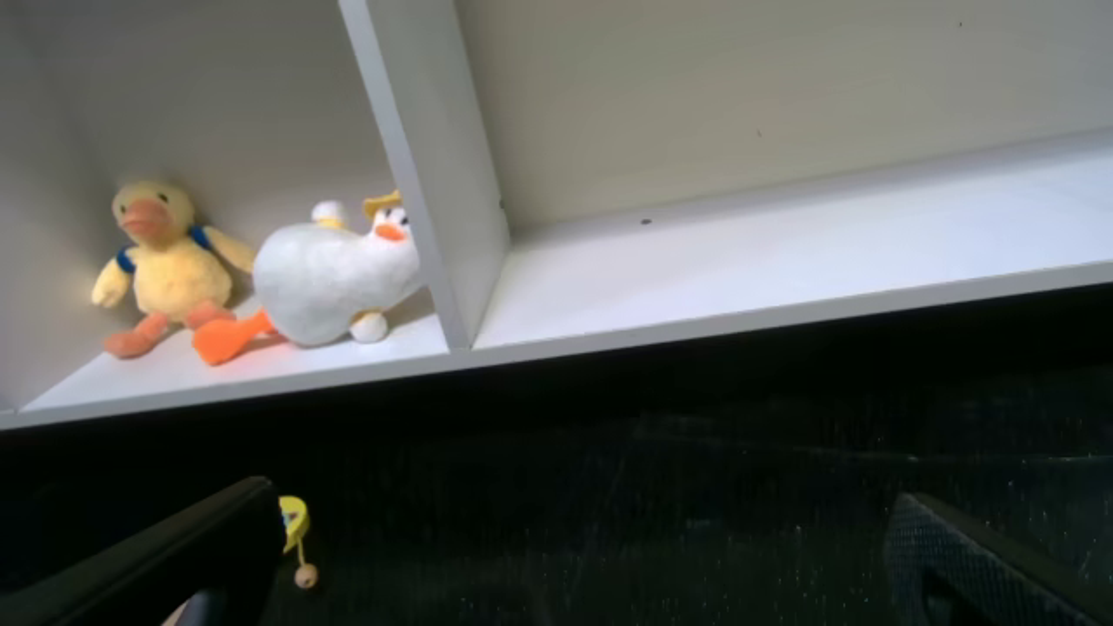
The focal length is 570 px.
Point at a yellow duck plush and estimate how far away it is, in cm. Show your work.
Position in the image: (183, 280)
Edges: (158, 339), (190, 200)
Apparent span = sqrt((190 - 158)**2 + (339 - 200)**2) = 143 px
True span ~ 11.1 cm
Distance = focal length * true span / apparent span = 570 * 11.1 / 143 = 44.2 cm
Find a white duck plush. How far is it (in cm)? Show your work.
Position in the image: (334, 275)
Edges: (295, 225), (312, 344)
Apparent span = sqrt((312 - 295)**2 + (344 - 225)**2) = 120 px
True span ~ 7.5 cm
Distance = focal length * true span / apparent span = 570 * 7.5 / 120 = 35.6 cm
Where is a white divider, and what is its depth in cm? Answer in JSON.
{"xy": [404, 32], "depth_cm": 29.2}
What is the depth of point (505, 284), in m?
0.40
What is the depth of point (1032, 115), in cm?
44.2
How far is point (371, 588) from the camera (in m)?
0.30
